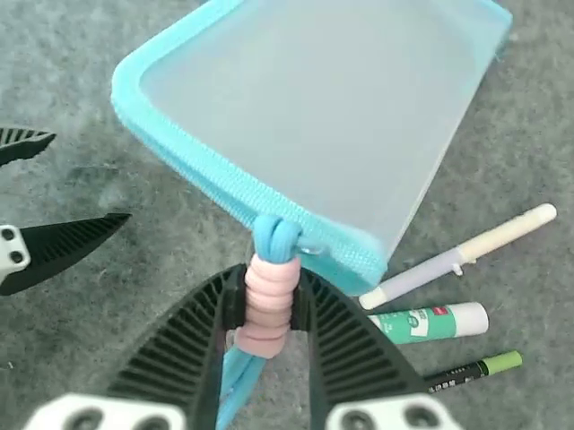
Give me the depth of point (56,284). 24.9 cm
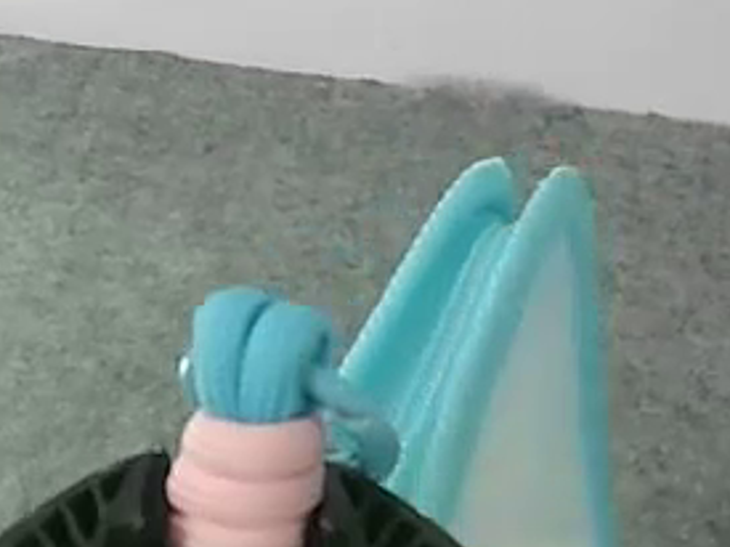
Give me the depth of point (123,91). 59.1 cm
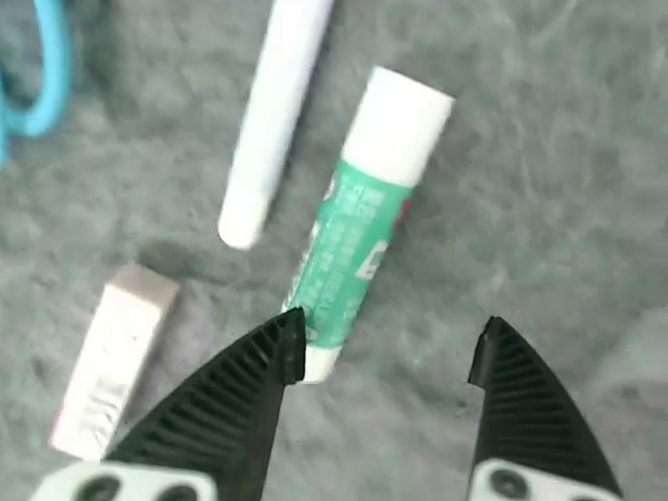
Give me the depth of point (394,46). 11.3 cm
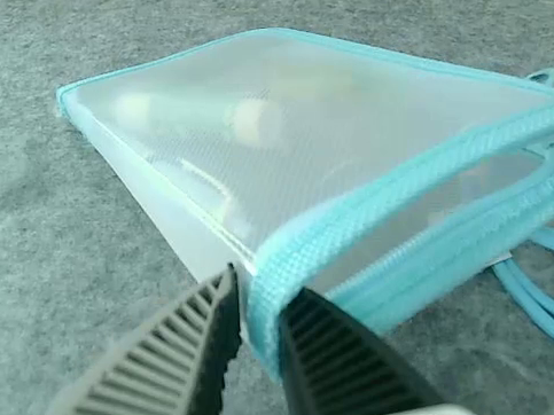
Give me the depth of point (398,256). 13.5 cm
